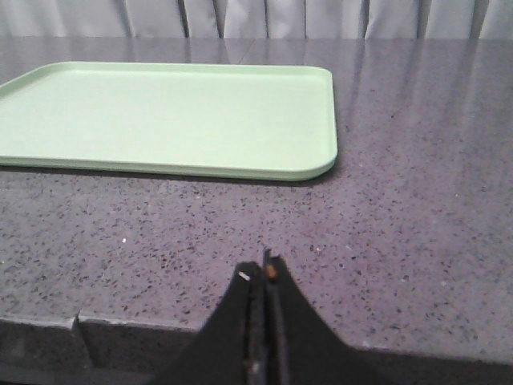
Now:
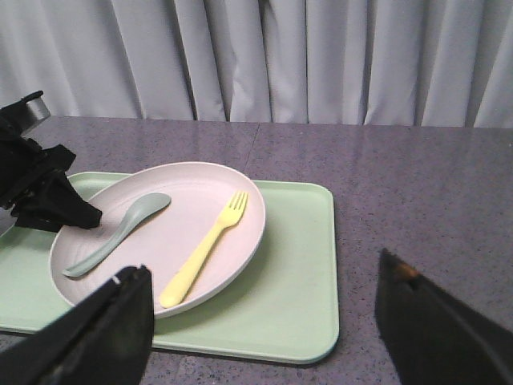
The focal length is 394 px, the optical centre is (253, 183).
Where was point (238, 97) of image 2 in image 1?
[232, 9]
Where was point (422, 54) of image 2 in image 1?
out of view
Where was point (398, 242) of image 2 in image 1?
[402, 107]
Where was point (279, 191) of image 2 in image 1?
[274, 77]
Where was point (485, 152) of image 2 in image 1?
[492, 52]
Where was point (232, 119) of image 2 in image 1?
[226, 36]
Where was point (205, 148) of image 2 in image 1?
[197, 55]
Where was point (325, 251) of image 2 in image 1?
[322, 112]
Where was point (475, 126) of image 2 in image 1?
[481, 37]
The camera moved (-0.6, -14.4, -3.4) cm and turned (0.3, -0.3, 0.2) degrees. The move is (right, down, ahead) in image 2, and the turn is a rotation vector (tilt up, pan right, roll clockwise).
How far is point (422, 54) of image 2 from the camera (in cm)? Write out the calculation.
Match in image 1: out of view, so can't triangulate
Estimated depth ≈ 67.1 cm
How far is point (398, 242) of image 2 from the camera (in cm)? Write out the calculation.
Match in image 1: (402, 107)
Lens distortion: small
Corrected for the turn = (402, 107) rotated by (-0.3, 0.3, -0.2) degrees = (404, 108)
Disparity in y = 108 - 242 = -134 px
Pixels from centre = 108 - 183 = -75 px
Depth = (focal length × move down - pixels from centre × move ahead) / disparity = (394 × (-14.4) - (-75) × (-3.4)) / (-134) = (-5673.6 - 255) / (-134) = -5928.6 / (-134) = 44.2 cm
